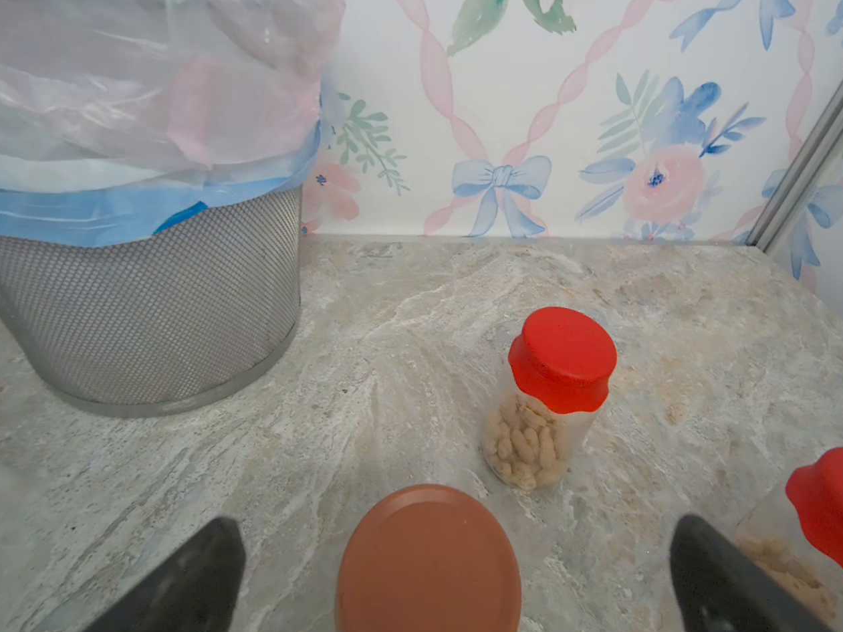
If an ultrasonic sensor beside the lens pinged both, which echo would return first: the brown lid at pixel [429, 574] or the jar at pixel [545, 403]? Answer: The brown lid
If the brown lid at pixel [429, 574] were perfectly sharp in this shot, would any blur on the jar at pixel [545, 403] come from it being behind the focus or in front of the focus? Answer: Behind the focus
In a sideways sweep starting at the far right edge of the camera view, does the gripper line up with the jar at pixel [545, 403] after or before its current spot? Answer: Before
